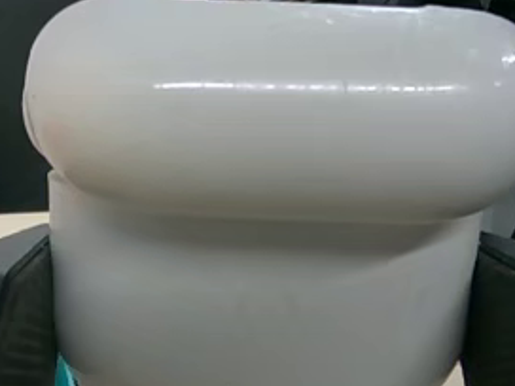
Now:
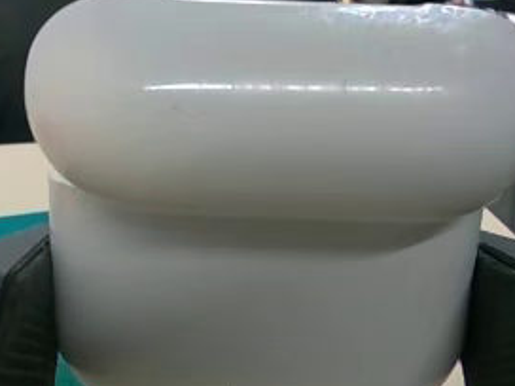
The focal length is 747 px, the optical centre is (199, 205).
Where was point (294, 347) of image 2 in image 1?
moved
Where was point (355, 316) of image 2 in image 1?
moved
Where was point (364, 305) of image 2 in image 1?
moved
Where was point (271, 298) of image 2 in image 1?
moved
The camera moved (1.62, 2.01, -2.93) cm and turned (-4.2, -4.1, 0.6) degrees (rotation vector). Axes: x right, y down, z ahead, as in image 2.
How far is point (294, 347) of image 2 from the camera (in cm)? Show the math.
Same point in image 1: it moved, so can't triangulate
Depth ≈ 8.5 cm
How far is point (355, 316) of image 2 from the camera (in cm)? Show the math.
Same point in image 1: it moved, so can't triangulate
Depth ≈ 8.4 cm
